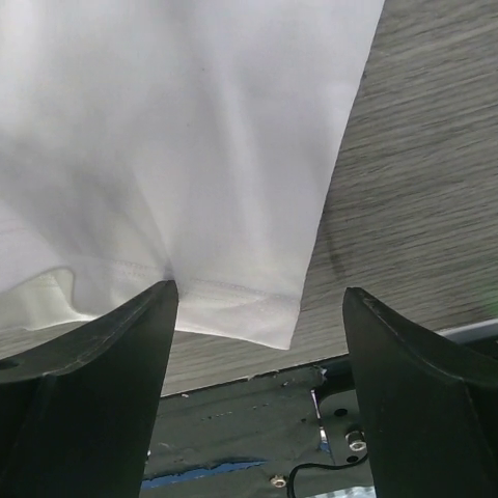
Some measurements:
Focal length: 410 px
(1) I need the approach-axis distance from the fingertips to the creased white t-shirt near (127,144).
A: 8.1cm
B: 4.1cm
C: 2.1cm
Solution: C
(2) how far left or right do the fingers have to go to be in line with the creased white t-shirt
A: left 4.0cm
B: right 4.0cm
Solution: A
